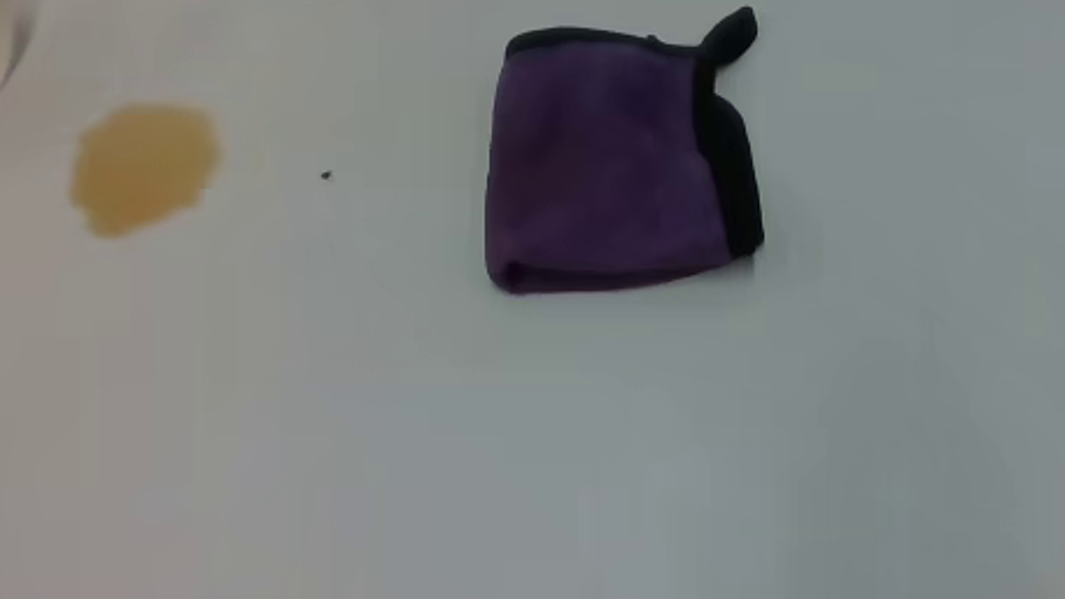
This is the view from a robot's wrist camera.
In which direction, rightward or leftward from the camera, would a sideways sweep of the tea stain @ <145, 161> bring it into contact with the purple rag @ <621, 161>?
Answer:
rightward
If you push the tea stain @ <145, 161> toward the centre of the photo, on which side of it are you, left or right?
Answer:
left
